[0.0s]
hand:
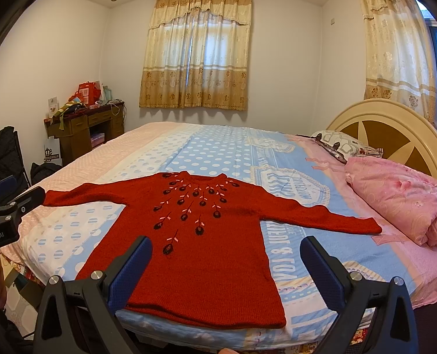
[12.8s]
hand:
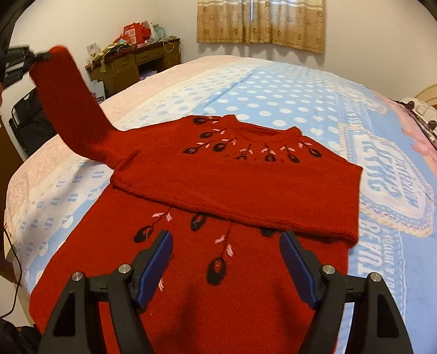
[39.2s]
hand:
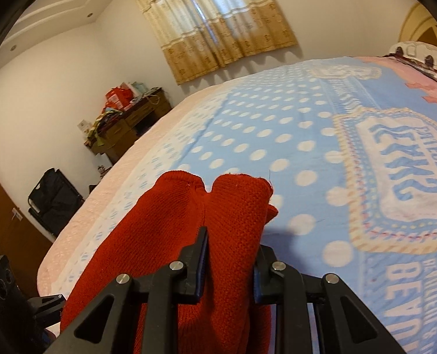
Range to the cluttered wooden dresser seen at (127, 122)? The cluttered wooden dresser seen at (127, 122) appears at a camera distance of 178.9 centimetres.
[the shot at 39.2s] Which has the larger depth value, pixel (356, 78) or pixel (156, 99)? In terms of distance to the camera, between pixel (356, 78) and pixel (156, 99) the larger belongs to pixel (156, 99).
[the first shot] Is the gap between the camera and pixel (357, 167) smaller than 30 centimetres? nope
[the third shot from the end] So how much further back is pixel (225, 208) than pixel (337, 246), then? From the viewpoint, pixel (225, 208) is farther than pixel (337, 246) by approximately 15.0 centimetres.
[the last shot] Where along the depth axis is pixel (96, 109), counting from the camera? Pixel (96, 109) appears at a camera distance of 188.7 centimetres.
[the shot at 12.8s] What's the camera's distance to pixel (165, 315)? By my estimate, pixel (165, 315) is 12.3 centimetres from the camera.
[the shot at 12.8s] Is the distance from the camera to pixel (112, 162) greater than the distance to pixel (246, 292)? yep
